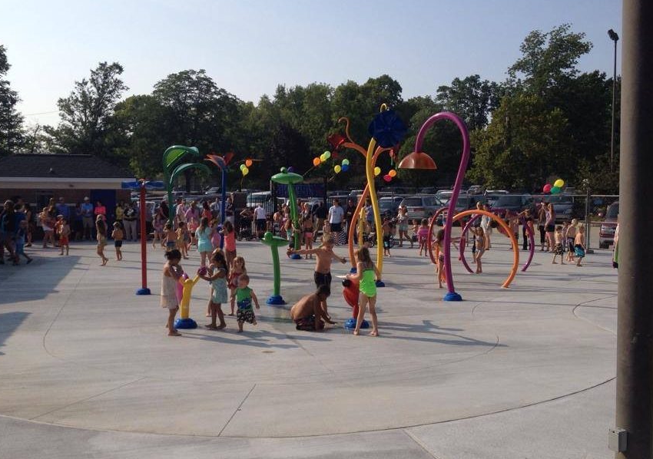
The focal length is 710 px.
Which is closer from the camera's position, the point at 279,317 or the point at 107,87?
the point at 279,317

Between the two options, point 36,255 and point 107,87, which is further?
point 107,87

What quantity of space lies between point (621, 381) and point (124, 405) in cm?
471

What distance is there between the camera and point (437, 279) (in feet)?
54.6

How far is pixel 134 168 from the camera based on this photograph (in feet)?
221

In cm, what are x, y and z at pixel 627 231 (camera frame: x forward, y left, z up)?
(468, -199, -1)

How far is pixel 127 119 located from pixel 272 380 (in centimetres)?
6326

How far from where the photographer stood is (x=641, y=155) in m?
4.64

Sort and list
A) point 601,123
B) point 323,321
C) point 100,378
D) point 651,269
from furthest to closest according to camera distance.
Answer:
1. point 601,123
2. point 323,321
3. point 100,378
4. point 651,269

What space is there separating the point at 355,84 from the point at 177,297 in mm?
66657

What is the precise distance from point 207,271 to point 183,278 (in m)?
0.40

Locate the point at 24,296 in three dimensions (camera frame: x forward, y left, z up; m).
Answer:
(13.99, 5.98, -1.33)

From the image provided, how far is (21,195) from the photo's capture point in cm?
2993

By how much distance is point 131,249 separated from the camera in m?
24.0

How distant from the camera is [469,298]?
14002mm

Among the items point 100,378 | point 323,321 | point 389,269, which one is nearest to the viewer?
point 100,378

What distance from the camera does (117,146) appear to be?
67192 millimetres

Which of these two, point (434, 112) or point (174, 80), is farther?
point (434, 112)

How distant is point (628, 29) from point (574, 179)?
46808 mm

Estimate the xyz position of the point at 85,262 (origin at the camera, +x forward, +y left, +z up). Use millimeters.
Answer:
(20089, 6863, -952)

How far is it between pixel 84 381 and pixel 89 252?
16244 millimetres

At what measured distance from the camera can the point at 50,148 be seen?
230 ft

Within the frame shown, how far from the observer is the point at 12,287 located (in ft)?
49.9
